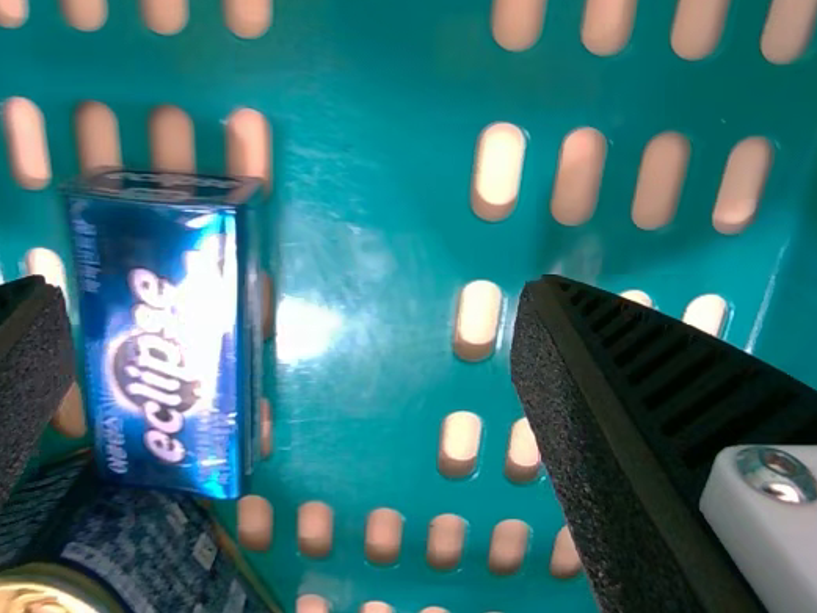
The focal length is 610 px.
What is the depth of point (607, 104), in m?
0.131
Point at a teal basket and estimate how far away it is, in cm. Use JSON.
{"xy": [640, 22], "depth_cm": 12.5}
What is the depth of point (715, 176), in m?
0.135
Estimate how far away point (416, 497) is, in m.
0.171
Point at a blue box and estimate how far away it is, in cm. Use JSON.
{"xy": [167, 242], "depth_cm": 12.3}
